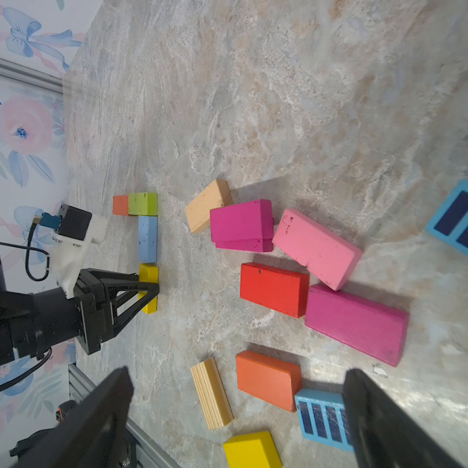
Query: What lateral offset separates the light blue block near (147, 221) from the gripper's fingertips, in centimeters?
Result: Left 13.1 centimeters.
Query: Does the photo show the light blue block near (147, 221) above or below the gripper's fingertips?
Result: Above.
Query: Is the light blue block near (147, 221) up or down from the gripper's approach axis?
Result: Down.
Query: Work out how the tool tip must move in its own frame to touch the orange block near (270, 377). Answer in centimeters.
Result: Right 2.2 centimeters, then down 10.9 centimeters, then forward 8.3 centimeters.
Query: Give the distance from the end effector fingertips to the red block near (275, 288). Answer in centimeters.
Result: 12.0 centimeters.
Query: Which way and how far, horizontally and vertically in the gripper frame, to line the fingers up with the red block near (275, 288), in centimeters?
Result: Right 2.5 centimeters, then down 4.3 centimeters.
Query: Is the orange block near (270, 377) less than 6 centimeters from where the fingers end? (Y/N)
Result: N.
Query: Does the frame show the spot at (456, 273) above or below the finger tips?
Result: Above.
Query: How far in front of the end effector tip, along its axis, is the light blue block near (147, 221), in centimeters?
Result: 26.4 centimeters.
